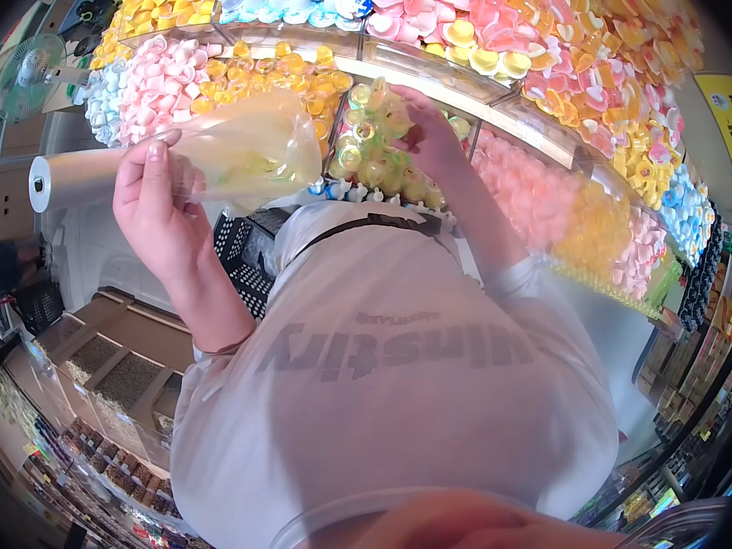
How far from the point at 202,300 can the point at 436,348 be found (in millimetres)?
222

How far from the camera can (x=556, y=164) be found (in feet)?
1.903

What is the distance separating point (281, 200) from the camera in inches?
49.66

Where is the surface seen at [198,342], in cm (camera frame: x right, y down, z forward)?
(-21.0, 8.5, 30.1)

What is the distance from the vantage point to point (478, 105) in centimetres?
52.8

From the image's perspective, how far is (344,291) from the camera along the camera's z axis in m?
0.284

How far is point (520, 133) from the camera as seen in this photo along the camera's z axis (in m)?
0.542

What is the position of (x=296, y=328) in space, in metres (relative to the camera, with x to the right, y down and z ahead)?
(-0.062, 0.048, 0.244)

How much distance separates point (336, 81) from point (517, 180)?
43.8 cm

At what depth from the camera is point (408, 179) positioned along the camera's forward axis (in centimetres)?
59.5

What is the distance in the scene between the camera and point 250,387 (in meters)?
0.210

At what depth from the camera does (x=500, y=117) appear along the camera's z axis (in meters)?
0.533

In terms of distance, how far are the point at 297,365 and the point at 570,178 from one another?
73.7 cm

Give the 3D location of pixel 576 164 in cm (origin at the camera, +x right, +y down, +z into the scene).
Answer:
(60.1, -31.5, 58.9)

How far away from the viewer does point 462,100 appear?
0.527 meters

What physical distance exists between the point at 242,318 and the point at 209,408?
0.459ft

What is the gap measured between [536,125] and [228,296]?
0.740 meters
